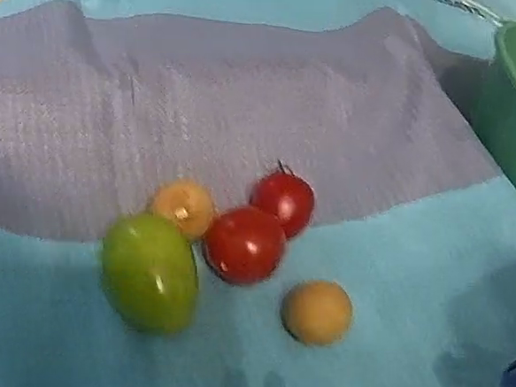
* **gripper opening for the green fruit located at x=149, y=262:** 1.3 inches
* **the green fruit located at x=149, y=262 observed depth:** 7.2 inches
